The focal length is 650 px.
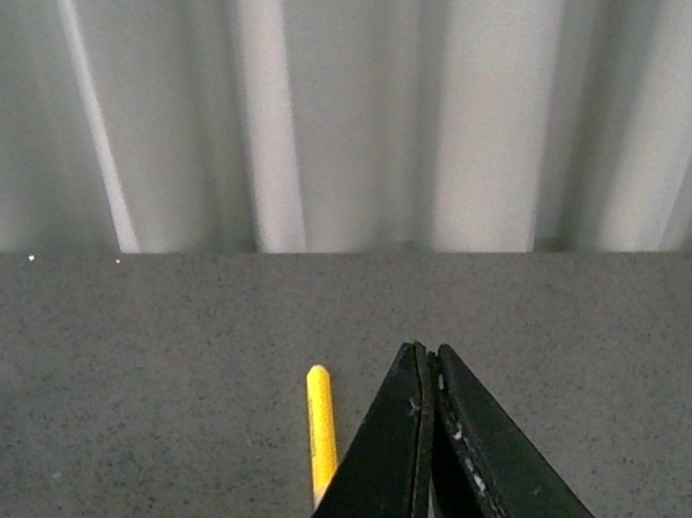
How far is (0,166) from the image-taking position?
0.578 m

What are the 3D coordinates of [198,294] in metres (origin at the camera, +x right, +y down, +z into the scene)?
(-0.123, 0.030, 0.549)

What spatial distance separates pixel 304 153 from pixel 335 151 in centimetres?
3.0

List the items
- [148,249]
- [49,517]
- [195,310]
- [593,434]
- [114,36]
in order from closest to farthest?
1. [49,517]
2. [593,434]
3. [114,36]
4. [195,310]
5. [148,249]

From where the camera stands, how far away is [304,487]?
396 millimetres

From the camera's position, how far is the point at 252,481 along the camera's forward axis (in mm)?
399

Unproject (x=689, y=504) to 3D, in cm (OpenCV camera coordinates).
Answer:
(20.3, 14.5, 38.4)

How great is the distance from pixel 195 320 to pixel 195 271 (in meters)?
0.067

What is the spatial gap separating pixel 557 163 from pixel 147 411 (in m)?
0.411

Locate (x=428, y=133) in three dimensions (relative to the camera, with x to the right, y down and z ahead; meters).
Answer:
(0.073, -0.111, 0.568)

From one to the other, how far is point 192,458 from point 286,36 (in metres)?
0.301

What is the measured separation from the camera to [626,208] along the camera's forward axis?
0.583 meters

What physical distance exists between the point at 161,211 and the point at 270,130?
0.135m

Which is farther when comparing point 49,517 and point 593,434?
point 593,434

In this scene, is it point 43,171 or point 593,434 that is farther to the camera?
point 43,171

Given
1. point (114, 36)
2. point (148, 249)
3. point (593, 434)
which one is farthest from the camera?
point (148, 249)

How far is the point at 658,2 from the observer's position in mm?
475

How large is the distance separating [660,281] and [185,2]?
45.9 cm

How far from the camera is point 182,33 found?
0.511m

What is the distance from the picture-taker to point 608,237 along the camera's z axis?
61.2cm

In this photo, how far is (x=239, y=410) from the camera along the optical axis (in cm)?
44.6

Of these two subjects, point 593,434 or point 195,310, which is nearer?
point 593,434

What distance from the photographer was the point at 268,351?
493mm
